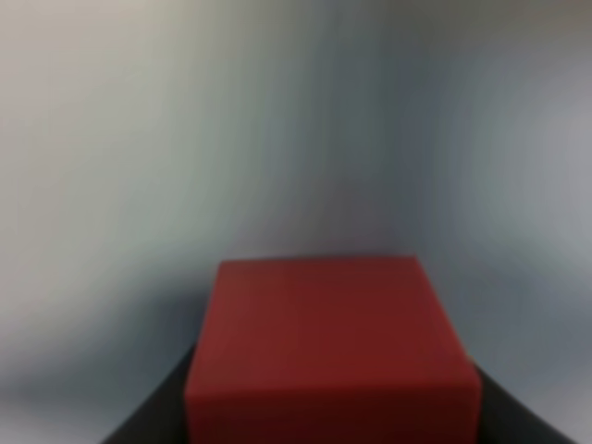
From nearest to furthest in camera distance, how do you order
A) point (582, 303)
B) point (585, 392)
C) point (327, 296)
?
point (585, 392)
point (327, 296)
point (582, 303)

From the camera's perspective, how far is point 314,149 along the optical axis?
0.111m

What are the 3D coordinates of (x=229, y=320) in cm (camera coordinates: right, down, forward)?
(-1.2, 1.8, 10.5)

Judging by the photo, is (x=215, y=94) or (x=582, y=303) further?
(x=582, y=303)

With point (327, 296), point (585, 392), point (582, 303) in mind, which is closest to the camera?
point (585, 392)

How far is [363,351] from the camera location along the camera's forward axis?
0.321 feet

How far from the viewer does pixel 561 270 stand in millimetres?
131

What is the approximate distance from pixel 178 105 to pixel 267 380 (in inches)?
2.05

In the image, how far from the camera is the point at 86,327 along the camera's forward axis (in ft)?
0.399

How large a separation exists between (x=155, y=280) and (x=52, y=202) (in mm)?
26

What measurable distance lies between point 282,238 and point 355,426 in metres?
0.042

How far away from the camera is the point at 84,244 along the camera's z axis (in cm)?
11.3

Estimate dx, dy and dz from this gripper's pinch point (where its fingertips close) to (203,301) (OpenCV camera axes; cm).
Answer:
(-2.5, -1.4, 0.3)

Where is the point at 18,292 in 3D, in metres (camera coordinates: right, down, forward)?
(-0.057, 0.014, 0.116)

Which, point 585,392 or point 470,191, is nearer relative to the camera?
point 585,392

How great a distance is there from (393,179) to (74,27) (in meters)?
0.066

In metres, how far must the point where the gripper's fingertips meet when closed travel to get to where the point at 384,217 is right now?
0.036

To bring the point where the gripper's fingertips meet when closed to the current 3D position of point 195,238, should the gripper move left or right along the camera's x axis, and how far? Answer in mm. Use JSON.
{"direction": "left", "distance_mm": 25}

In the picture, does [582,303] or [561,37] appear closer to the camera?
[561,37]

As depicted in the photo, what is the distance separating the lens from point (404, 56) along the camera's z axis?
10.5cm

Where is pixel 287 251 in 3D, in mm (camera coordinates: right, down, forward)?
(-1, 6, 121)

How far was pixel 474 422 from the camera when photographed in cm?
9.3

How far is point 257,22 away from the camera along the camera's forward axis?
99mm

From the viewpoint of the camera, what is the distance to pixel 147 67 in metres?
0.100
